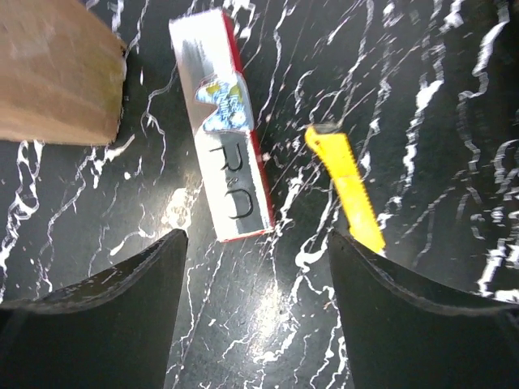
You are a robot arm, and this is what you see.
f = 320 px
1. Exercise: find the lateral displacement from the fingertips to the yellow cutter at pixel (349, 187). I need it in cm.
Right 7.9 cm
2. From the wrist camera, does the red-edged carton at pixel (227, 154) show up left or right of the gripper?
Left
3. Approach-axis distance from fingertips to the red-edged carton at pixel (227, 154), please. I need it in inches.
4.5 in
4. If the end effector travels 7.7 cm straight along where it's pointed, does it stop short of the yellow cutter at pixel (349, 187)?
Yes
